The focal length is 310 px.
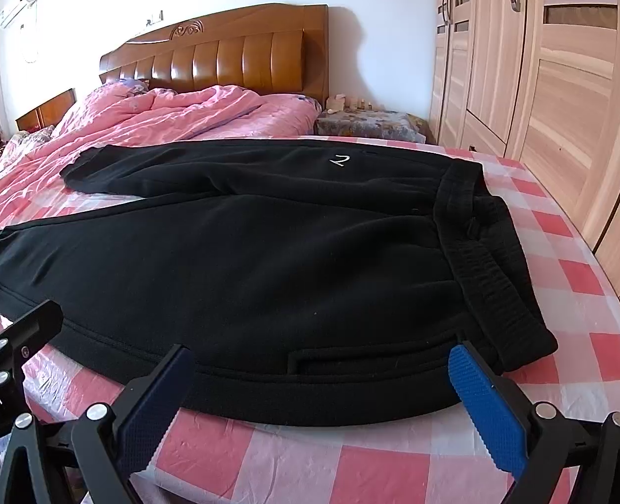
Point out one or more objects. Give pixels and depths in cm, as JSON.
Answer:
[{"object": "waistband", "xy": [485, 250], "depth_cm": 26.0}, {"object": "small white logo", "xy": [340, 162], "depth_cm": 45.4}]

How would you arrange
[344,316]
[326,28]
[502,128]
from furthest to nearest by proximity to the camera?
[326,28]
[502,128]
[344,316]

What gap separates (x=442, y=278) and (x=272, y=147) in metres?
0.39

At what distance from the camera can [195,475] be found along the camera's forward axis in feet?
0.49

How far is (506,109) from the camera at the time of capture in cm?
57.6

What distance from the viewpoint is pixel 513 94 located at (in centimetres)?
52.9

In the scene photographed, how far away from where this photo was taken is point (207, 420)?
181 millimetres

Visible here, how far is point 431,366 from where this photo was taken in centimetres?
19.0

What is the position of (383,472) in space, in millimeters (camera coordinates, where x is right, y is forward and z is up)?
(44, 149, -135)

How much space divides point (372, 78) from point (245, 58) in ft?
2.49

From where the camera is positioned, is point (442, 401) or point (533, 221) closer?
point (442, 401)

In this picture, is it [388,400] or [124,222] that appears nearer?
[388,400]

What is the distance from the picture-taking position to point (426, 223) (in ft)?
0.97

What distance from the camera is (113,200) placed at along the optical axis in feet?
1.44

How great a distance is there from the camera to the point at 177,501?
144 millimetres

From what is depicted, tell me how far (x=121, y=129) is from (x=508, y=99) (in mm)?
1348

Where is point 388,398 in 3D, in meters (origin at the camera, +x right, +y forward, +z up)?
(0.050, 0.179, -0.095)

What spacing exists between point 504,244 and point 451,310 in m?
0.11
